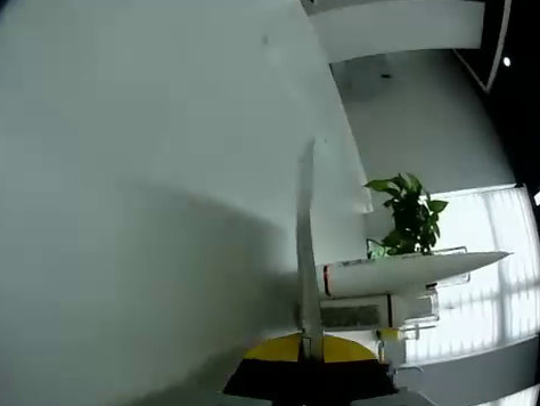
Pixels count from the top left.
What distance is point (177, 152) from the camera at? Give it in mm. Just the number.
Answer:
115
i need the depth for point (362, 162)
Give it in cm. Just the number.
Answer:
252
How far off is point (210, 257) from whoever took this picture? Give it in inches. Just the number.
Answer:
5
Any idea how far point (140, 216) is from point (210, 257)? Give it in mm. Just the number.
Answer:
46
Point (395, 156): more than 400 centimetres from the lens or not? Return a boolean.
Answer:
false
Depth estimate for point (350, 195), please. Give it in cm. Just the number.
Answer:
64
